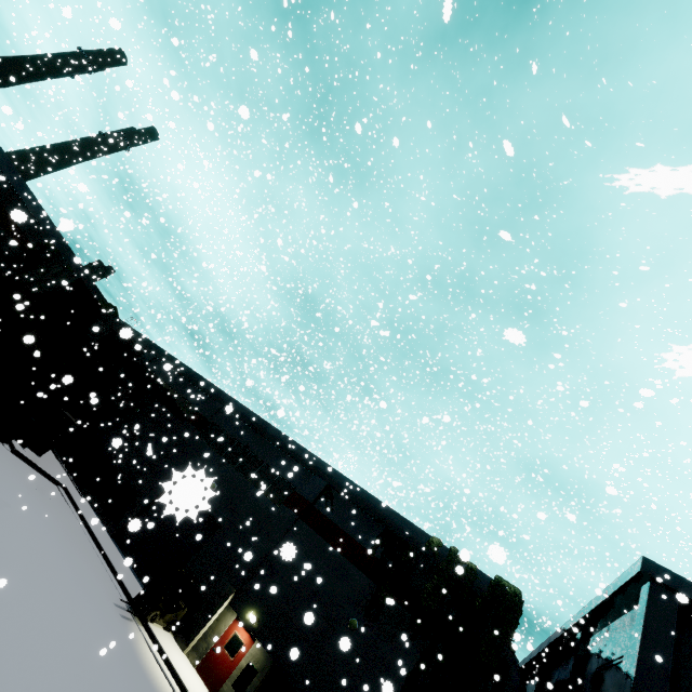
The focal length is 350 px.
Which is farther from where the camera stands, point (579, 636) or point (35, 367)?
point (579, 636)

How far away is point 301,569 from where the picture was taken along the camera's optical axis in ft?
58.4

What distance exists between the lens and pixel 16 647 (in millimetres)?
7887

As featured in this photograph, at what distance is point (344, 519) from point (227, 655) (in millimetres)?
7741

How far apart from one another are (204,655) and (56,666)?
9499 millimetres

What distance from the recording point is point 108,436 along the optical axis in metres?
26.8

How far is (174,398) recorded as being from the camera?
94.4 feet

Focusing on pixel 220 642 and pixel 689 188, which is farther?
pixel 220 642

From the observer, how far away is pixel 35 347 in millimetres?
17516

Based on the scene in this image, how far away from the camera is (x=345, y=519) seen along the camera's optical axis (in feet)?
63.6

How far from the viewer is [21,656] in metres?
7.77

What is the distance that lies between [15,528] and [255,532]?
10.6 m

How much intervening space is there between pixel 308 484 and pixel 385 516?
4954 millimetres

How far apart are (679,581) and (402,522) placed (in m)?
12.0

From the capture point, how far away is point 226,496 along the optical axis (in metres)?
21.4

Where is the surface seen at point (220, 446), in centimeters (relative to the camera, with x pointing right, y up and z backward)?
(-892, -708, -2450)

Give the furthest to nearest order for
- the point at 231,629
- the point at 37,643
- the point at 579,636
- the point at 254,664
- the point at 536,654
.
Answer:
1. the point at 536,654
2. the point at 579,636
3. the point at 231,629
4. the point at 254,664
5. the point at 37,643

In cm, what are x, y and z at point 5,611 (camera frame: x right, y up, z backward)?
(-835, -652, -849)

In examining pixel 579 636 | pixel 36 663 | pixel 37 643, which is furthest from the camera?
pixel 579 636

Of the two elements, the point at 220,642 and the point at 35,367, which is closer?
the point at 220,642

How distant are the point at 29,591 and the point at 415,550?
50.1 ft

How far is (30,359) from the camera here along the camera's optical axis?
814 inches

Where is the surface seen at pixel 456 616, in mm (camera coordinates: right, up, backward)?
(4962, -12127, -15492)
